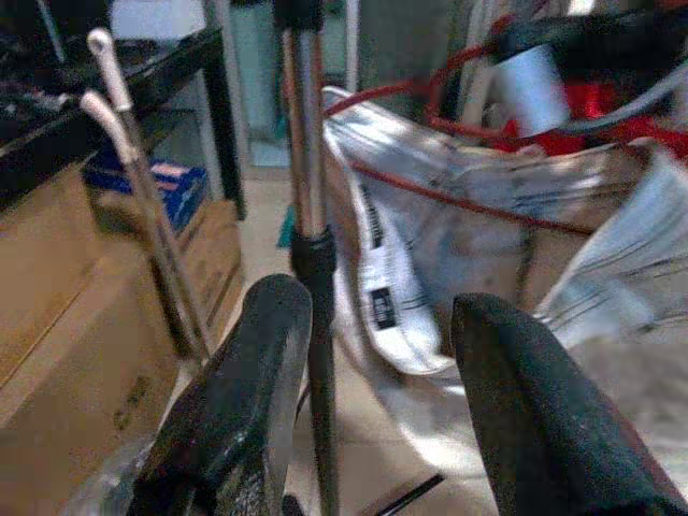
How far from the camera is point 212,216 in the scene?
1.095 m

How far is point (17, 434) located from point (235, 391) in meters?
0.691

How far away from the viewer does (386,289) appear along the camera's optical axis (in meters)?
0.379

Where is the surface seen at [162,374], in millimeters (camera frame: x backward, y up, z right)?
(-932, -253, -396)

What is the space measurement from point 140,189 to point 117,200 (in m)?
0.208

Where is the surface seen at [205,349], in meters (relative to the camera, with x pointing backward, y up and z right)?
(-0.913, -0.196, -0.297)

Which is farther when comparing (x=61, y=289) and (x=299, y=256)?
(x=61, y=289)

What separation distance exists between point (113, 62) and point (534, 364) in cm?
68.6

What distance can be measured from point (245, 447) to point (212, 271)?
1.065 meters

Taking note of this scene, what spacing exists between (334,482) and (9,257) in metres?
0.528

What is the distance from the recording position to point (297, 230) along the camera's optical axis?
0.275 metres

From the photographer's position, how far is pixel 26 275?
0.629 m

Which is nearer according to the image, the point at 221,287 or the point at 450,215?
the point at 450,215

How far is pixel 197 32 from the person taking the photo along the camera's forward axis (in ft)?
3.610

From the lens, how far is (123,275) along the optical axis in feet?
2.600

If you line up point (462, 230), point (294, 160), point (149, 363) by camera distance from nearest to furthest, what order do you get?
point (294, 160) < point (462, 230) < point (149, 363)

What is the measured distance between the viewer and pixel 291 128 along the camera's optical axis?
0.237 metres

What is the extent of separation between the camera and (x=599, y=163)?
32.4cm

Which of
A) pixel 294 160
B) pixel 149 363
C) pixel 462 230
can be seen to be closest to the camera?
pixel 294 160

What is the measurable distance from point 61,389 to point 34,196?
287mm

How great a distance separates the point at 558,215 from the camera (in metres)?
0.348

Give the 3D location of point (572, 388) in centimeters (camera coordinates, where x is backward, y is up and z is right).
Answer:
(-6.3, -1.9, 3.3)

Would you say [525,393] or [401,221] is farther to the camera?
[401,221]
